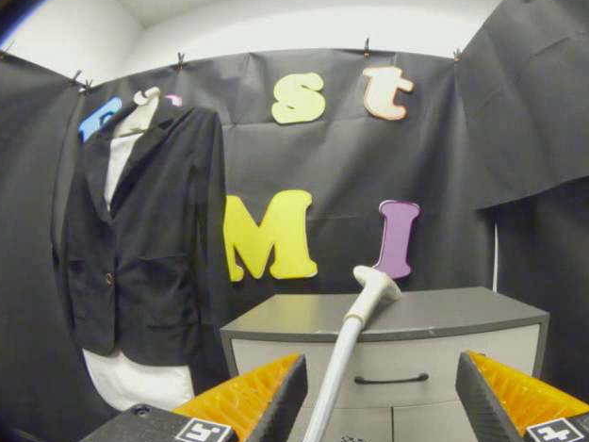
Query: the camera and pixel (x=561, y=168) more than 20 centimeters apart? True or false?
Result: true
Query: depth from camera for pixel (x=583, y=334)
Result: Pixel (x=583, y=334) sits about 37.6 centimeters away.
Query: Is pixel (x=293, y=332) further away from the camera than pixel (x=421, y=62)? True or false?
Result: false
Query: Could you check which is nearer to the camera, pixel (x=452, y=274) or pixel (x=493, y=89)?
Result: The closer one is pixel (x=493, y=89).
Query: Give me the direct distance from pixel (x=293, y=332) to pixel (x=421, y=62).
Result: Close to 118.5 centimeters.
Query: What's the depth to pixel (x=252, y=366)?
Result: 44.7 centimeters or so.
